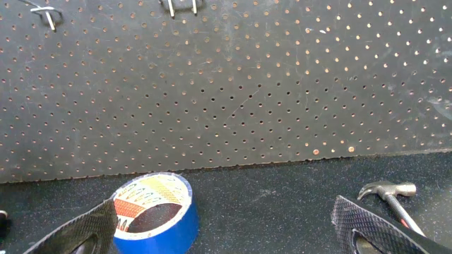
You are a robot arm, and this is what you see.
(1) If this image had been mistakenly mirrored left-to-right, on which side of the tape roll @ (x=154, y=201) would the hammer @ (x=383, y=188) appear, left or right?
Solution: left
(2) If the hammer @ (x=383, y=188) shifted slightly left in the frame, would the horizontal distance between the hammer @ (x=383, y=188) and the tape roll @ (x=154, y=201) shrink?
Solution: yes
